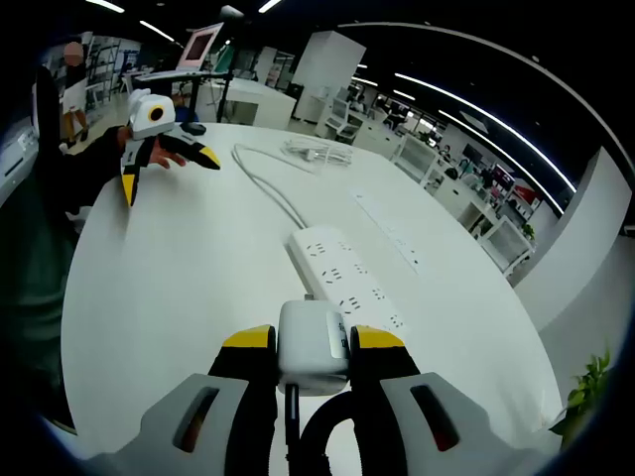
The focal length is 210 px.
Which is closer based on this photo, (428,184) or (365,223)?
(365,223)

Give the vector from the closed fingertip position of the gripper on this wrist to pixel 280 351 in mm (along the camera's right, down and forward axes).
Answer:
(-28, -2, -41)

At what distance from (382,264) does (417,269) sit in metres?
0.095

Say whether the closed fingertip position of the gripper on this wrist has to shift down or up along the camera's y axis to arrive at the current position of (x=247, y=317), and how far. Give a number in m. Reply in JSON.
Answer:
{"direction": "down", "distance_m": 0.031}

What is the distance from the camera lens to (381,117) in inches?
157.18

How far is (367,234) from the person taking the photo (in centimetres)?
43.2

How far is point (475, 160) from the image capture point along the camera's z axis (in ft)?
12.132

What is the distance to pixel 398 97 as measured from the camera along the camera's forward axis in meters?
4.536

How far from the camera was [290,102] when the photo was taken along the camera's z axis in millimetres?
1993

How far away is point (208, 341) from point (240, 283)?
8.4 cm

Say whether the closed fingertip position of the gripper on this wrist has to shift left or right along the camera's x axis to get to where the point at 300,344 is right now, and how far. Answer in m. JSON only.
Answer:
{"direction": "left", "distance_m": 0.018}

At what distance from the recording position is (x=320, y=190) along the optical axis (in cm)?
49.8

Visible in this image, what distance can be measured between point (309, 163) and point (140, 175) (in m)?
0.454

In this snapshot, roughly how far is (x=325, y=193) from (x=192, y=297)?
1.261 ft

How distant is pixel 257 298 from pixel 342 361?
6.57 inches

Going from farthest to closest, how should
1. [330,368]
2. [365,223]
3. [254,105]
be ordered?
[254,105]
[365,223]
[330,368]

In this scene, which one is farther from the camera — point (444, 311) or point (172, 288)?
point (444, 311)

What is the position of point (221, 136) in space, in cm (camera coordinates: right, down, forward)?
(-28.9, -31.4, 54.7)

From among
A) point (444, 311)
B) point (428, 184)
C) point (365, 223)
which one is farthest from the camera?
point (428, 184)

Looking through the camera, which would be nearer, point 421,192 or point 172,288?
point 172,288

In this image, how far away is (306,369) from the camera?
0.256ft

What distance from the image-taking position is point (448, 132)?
409.7 cm

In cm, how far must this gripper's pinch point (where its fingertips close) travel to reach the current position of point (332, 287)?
13.0

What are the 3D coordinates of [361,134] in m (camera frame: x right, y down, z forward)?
(0.705, -1.578, 2.863)

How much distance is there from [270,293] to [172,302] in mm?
118

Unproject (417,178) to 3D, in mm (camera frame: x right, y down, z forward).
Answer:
(1133, -667, 2071)

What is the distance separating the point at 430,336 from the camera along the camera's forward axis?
284 millimetres
